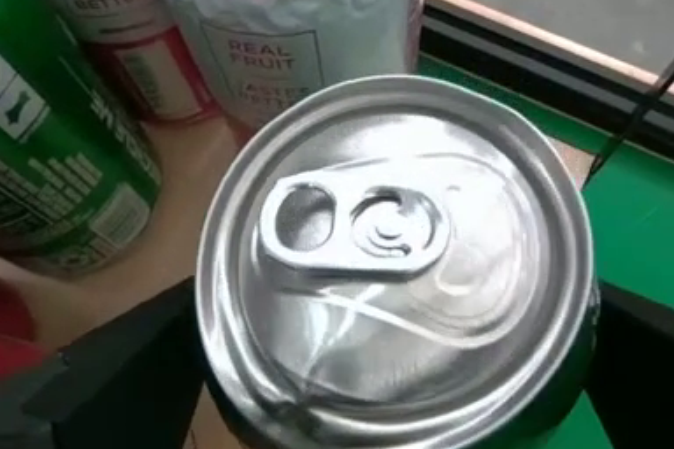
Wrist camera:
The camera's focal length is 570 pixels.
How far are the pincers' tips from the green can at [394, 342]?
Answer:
32 mm
